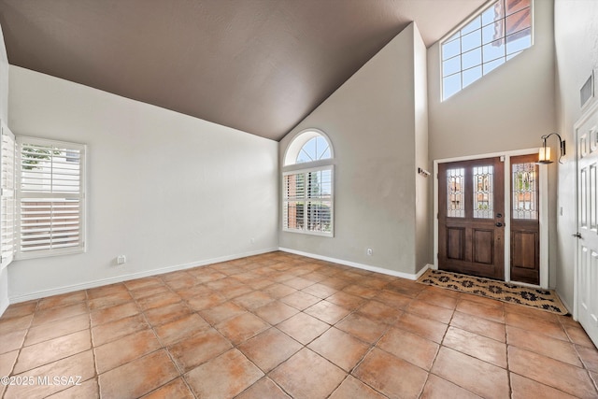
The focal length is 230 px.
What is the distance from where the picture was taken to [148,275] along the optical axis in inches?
154

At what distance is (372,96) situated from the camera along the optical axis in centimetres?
430

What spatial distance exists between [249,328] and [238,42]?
3.70m

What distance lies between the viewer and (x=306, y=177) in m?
5.47

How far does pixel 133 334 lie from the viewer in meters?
2.25

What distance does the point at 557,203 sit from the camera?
3.29m

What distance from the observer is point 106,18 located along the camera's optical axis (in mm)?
2650

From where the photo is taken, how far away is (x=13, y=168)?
2844 millimetres

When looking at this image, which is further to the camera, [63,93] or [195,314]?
[63,93]

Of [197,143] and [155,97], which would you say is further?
[197,143]

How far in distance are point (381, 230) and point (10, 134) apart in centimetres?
521

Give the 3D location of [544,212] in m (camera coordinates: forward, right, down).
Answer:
(3.46, 3.65, 0.19)

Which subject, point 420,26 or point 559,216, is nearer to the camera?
point 559,216

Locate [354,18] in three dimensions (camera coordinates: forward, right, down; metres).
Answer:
(3.48, 0.83, -2.71)

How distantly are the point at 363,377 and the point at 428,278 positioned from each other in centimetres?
270

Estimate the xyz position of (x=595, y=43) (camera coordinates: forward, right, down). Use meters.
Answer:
(2.09, 2.67, -1.40)

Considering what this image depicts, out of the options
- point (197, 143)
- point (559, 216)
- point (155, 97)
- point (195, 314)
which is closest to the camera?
point (195, 314)

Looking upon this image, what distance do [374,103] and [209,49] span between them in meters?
2.84

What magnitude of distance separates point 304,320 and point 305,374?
2.57ft

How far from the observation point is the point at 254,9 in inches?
117

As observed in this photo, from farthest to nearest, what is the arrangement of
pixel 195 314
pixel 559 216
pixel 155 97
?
pixel 155 97 → pixel 559 216 → pixel 195 314

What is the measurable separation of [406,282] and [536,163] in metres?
2.69

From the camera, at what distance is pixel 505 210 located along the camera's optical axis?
379cm
